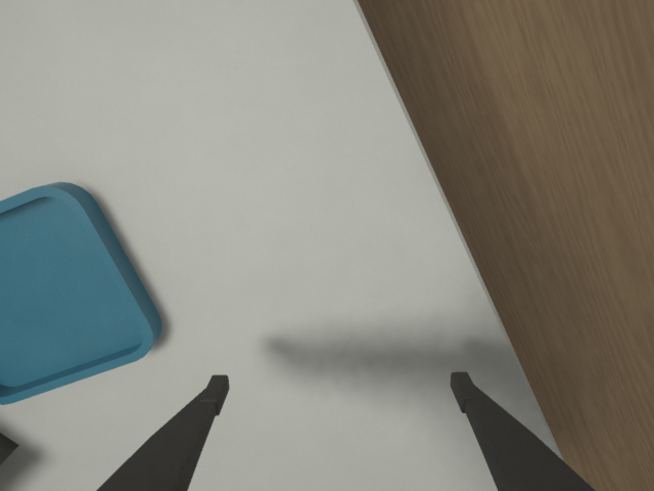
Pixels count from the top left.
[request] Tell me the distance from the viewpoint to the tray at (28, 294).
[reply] 0.202 m
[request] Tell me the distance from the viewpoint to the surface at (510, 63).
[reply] 0.767 m
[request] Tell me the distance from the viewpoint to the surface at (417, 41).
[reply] 0.756 m
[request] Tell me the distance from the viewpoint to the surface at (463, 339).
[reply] 0.212 m
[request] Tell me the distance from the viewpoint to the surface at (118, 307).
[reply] 0.204 m
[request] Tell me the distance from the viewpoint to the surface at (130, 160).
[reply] 0.184 m
